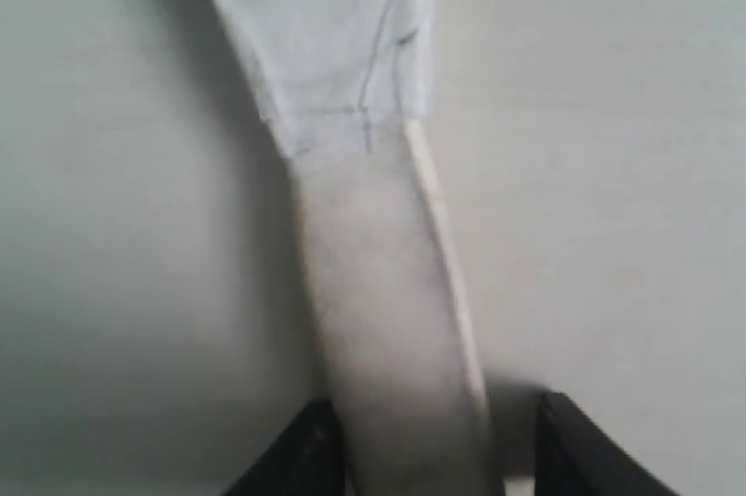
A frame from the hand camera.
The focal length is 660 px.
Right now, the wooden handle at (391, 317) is 3.3 centimetres from the gripper tips.
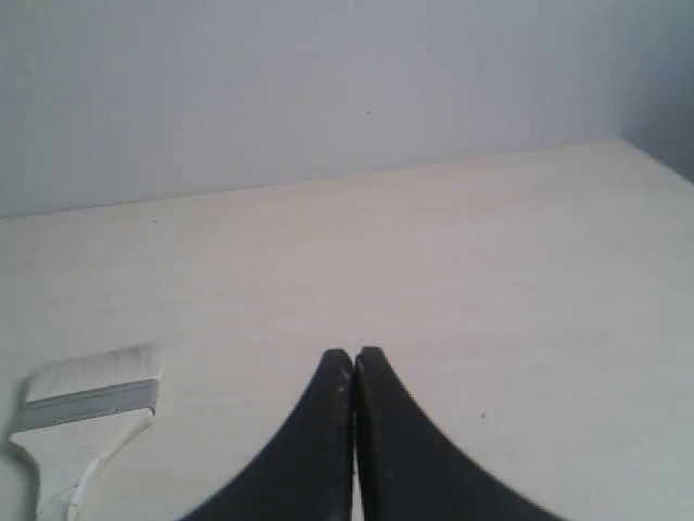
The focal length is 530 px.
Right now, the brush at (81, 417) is 33.9 centimetres from the gripper tips.
